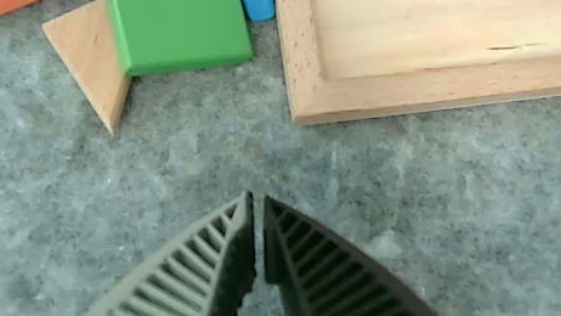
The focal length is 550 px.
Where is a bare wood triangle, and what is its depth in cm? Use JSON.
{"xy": [94, 62], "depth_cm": 15.3}
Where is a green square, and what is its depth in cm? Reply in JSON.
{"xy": [171, 5], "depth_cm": 15.1}
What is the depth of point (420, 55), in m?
0.167
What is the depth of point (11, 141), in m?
0.151
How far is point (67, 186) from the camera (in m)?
0.150
